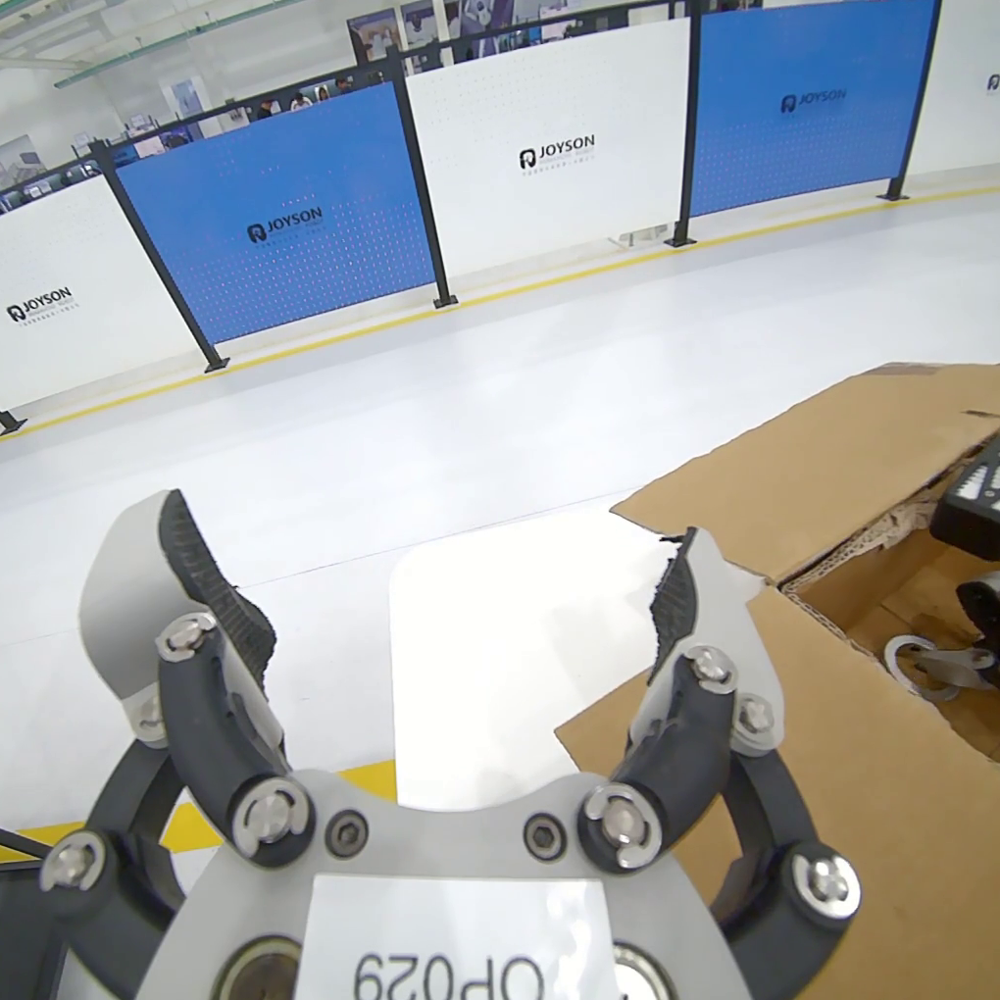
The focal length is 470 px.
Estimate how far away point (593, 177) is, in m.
2.434
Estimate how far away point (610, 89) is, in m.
2.195
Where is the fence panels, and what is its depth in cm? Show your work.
Pixel: (275, 236)
Opposite edges: (159, 255), (415, 181)
Apparent span = sqrt((415 - 159)^2 + (255 - 181)^2) = 266 px
True span: about 139.7 cm
Depth = focal length * true span / apparent span = 470 * 139.7 / 266 = 246.8 cm
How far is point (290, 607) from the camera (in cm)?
132.8
